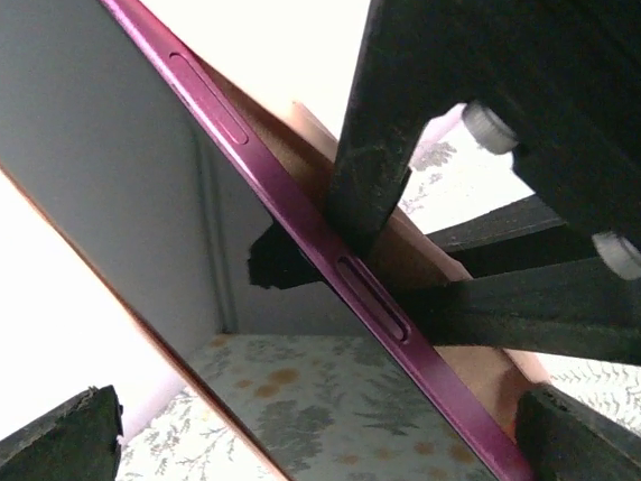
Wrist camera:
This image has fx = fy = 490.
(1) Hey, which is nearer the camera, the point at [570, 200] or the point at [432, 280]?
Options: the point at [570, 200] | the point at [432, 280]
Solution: the point at [570, 200]
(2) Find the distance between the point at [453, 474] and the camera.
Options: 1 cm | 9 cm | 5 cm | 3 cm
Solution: 9 cm
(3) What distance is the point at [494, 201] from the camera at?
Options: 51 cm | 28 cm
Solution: 51 cm
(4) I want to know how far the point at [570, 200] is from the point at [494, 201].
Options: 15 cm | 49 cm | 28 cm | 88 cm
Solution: 49 cm
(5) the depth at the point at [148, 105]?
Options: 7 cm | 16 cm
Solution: 7 cm
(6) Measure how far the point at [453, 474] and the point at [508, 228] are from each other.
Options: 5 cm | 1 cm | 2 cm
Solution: 5 cm
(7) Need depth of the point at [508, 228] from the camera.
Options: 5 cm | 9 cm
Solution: 9 cm
